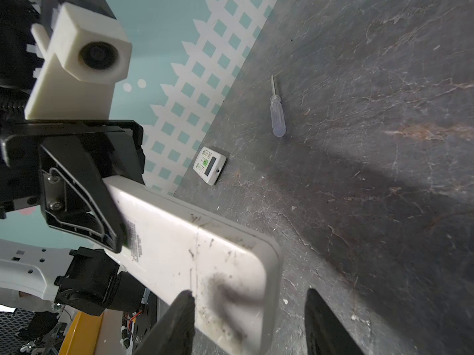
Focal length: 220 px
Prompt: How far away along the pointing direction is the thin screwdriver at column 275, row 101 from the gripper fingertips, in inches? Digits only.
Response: 10.3

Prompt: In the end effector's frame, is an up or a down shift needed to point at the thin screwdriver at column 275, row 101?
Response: up

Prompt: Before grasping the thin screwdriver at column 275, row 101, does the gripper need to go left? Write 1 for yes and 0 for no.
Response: 0

